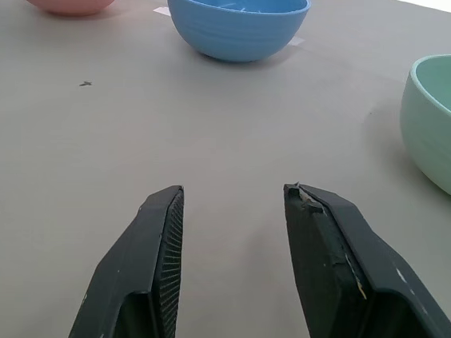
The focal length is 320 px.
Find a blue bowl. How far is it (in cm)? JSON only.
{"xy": [234, 17], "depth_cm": 23.7}
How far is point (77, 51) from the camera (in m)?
0.28
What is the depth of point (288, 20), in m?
0.24
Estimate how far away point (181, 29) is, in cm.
26.6
